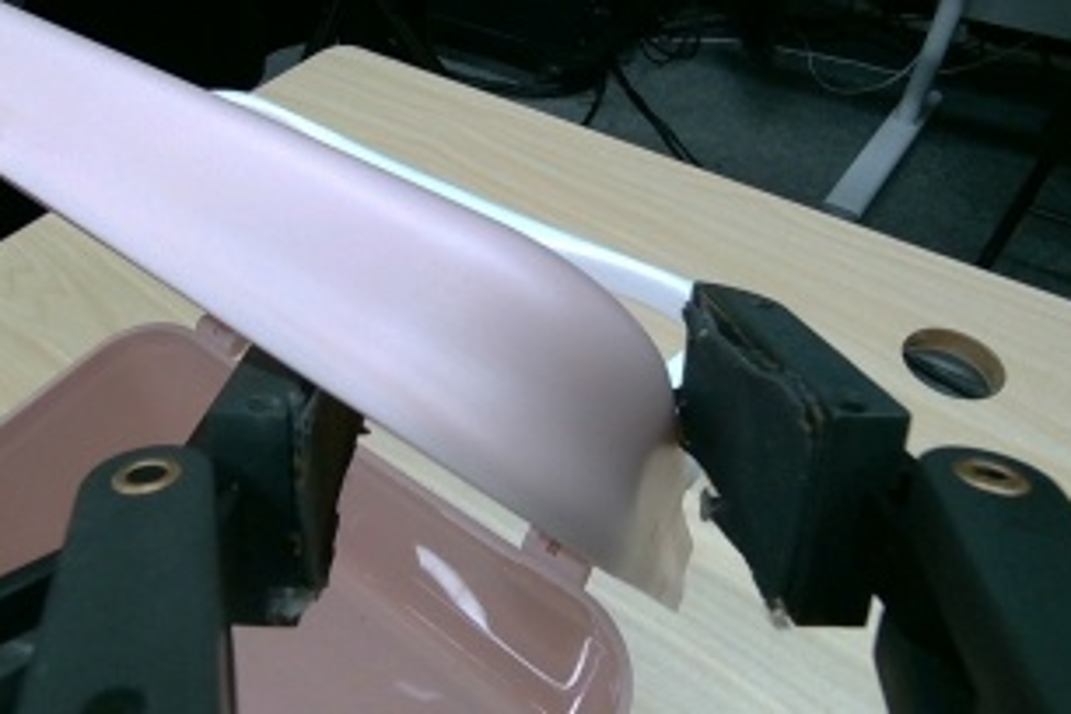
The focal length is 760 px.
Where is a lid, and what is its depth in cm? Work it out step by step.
Pixel: (295, 243)
Endpoints: (165, 280), (268, 122)
Span in pixels = sqrt((268 - 165)**2 + (280 - 122)**2) = 189 px
True span ~ 2.1 cm
Distance = focal length * true span / span in pixels = 760 * 2.1 / 189 = 8.4 cm
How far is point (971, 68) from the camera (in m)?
1.620
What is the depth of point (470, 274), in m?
0.074
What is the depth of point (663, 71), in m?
1.826
